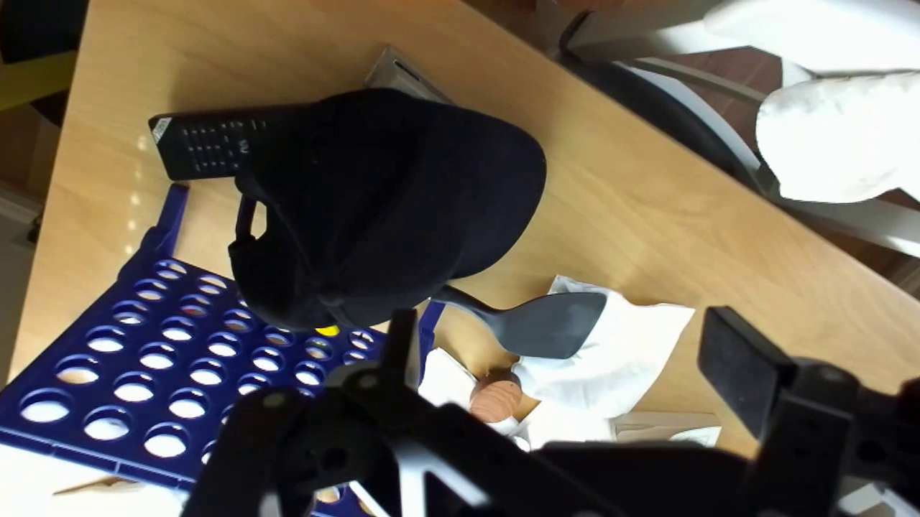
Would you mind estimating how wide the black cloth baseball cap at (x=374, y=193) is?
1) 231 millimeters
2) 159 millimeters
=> 2
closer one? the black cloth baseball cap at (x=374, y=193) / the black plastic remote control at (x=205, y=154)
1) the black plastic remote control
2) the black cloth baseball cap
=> 2
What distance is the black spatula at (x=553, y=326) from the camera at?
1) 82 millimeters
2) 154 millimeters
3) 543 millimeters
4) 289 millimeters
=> 3
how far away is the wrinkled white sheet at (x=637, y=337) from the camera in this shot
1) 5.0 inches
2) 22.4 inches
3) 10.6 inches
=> 2
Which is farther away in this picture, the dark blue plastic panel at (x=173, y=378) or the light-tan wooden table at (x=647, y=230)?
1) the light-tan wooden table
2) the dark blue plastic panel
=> 1
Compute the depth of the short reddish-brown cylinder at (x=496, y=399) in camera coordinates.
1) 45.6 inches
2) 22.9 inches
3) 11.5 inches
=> 2
